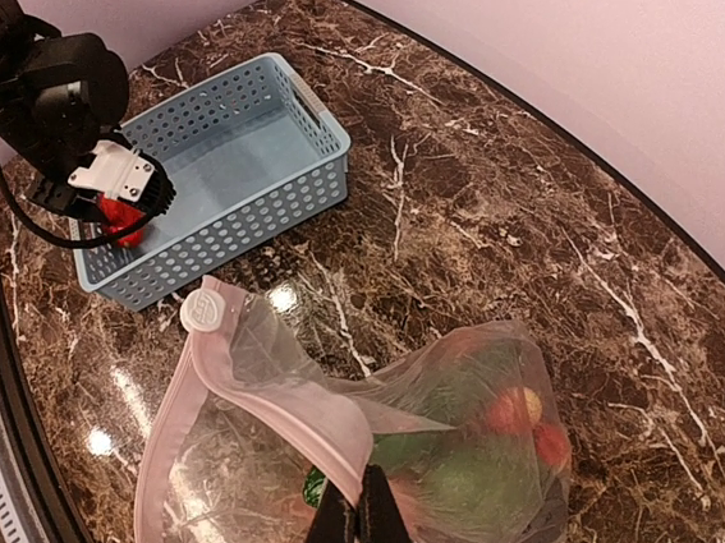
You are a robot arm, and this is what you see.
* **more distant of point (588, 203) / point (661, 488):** Point (588, 203).
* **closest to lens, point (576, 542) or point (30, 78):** Point (30, 78).
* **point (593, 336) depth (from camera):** 38.5 cm.
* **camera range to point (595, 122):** 47.2 cm.
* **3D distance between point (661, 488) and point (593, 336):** 16.9 cm.
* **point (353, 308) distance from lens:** 41.7 cm.
